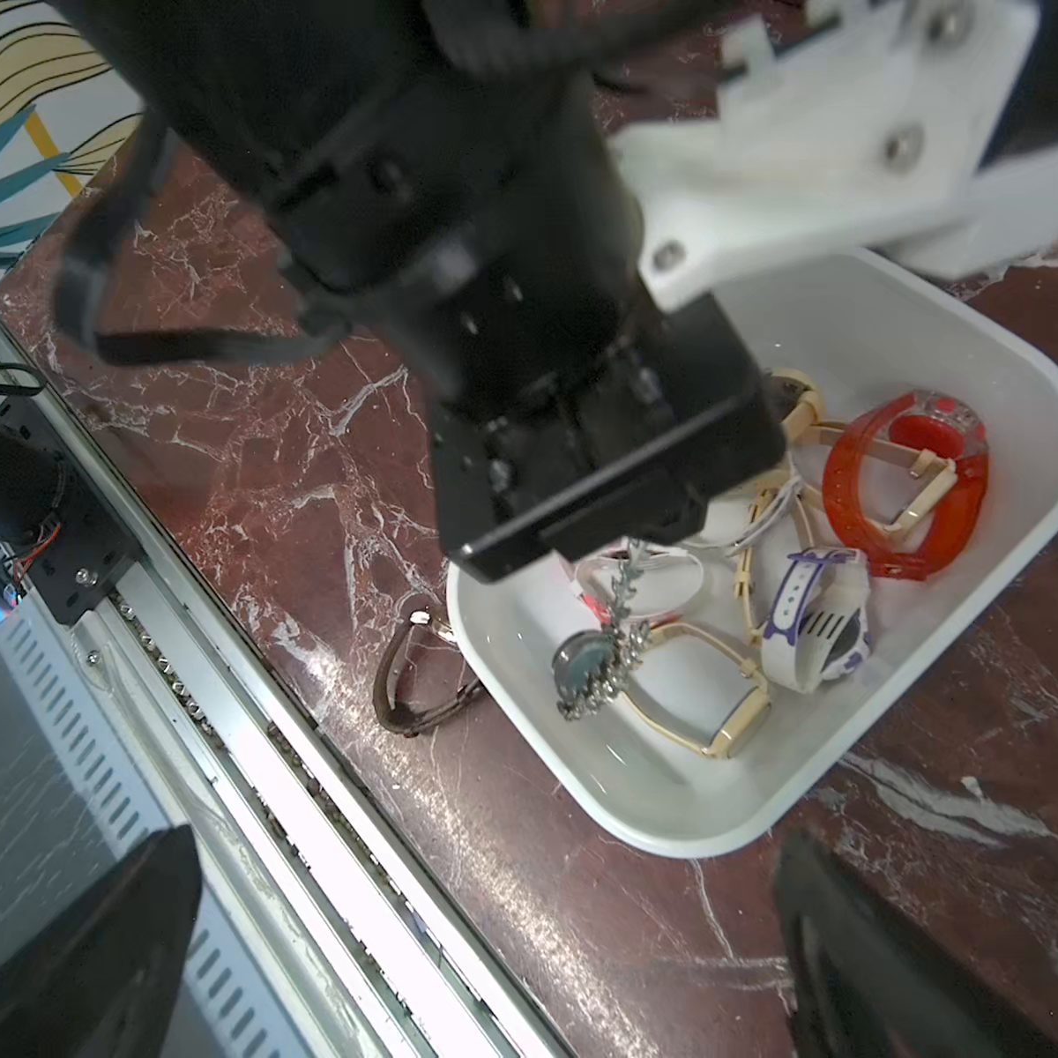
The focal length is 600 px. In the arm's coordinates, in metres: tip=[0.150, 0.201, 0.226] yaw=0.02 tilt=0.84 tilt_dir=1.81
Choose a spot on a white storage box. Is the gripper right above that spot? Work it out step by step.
White storage box: pixel (844, 317)
Spot straight below the gripper: (570, 799)
Offset right in the image ~ 0.140 m
Offset up in the image ~ 0.201 m
Image right, in the arm's axes = (cos(yaw), sin(yaw)) = (cos(0.02), sin(0.02)) = (1.000, 0.020)
Image up, in the arm's axes = (-sin(yaw), cos(yaw)) = (-0.020, 1.000)
Move = offset right * image right + offset up * image up = 0.140 * (1.000, 0.020) + 0.201 * (-0.020, 1.000) = (0.136, 0.204) m
Goal = tip + move = (0.150, 0.201) + (0.136, 0.204) = (0.286, 0.405) m
Distance to move = sqrt(0.136**2 + 0.204**2) = 0.245 m
Lined up (within 0.02 m)? 0.245 >= 0.02, so no
